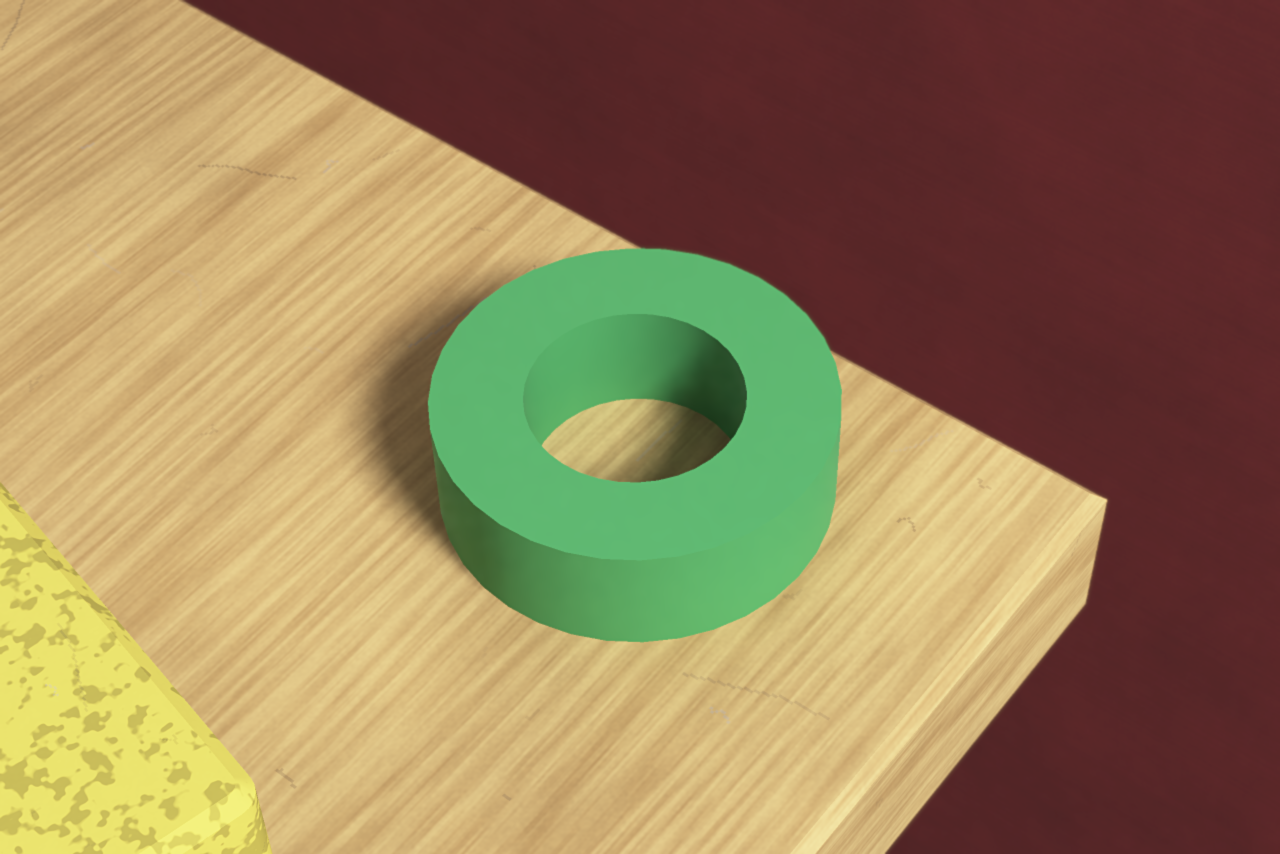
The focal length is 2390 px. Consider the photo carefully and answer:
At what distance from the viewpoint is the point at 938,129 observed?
0.757m

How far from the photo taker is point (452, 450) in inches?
13.19

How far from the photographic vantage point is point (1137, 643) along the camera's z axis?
2.824ft

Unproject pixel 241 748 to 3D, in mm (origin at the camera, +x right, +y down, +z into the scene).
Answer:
(-54, 44, 326)

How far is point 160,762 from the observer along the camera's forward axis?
279 millimetres

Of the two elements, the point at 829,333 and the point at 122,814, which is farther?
the point at 829,333

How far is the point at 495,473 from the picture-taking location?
33.2cm

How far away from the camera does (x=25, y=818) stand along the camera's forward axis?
0.274 metres

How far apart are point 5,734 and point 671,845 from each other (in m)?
0.088

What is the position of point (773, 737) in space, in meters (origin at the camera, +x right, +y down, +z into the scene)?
(0.018, 0.042, 0.326)

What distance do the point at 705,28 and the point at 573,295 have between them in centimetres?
45.9

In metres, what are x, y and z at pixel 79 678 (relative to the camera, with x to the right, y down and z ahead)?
(-0.067, 0.030, 0.286)

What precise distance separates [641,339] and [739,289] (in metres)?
0.016

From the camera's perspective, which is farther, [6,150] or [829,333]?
[829,333]

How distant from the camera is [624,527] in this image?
326 mm

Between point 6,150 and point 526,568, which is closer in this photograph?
point 526,568

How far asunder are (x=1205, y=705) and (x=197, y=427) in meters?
0.572

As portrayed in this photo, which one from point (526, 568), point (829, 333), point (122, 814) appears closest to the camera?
point (122, 814)

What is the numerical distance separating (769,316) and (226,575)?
8.7cm

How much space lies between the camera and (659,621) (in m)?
0.333

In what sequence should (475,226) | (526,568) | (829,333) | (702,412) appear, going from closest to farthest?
1. (526,568)
2. (702,412)
3. (475,226)
4. (829,333)

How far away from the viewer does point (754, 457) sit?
1.094ft

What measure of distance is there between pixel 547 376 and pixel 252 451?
47 mm
